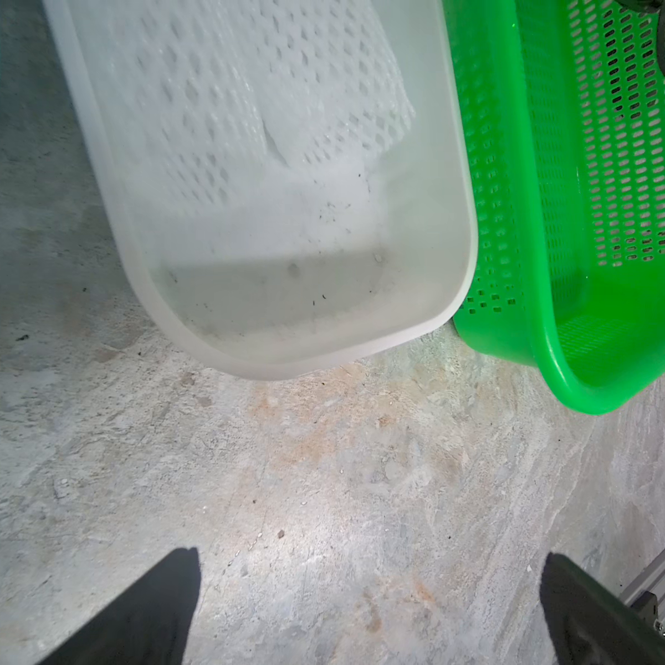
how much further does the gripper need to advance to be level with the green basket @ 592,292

29cm

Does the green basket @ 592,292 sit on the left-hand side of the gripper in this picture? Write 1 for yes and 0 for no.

0

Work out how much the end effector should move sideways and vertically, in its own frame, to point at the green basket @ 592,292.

right: 22cm, down: 3cm

